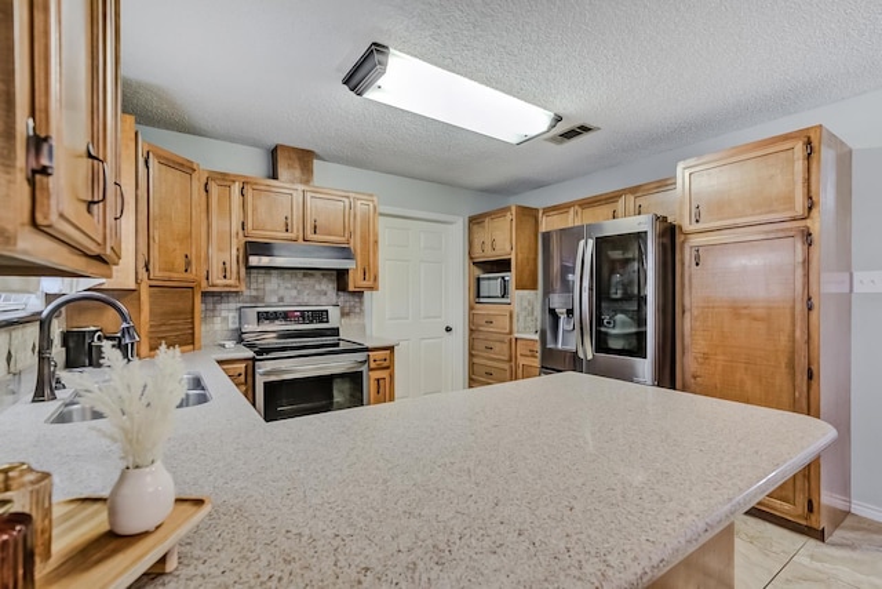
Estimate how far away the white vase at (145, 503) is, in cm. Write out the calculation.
Edge pixels: (142, 467), (142, 533)
Actual size: about 8.7 cm
Apparent size = 533 - 467 = 66 px
Focal length: about 420 px
Distance = focal length * actual size / apparent size = 420 * 8.7 / 66 = 55.4 cm
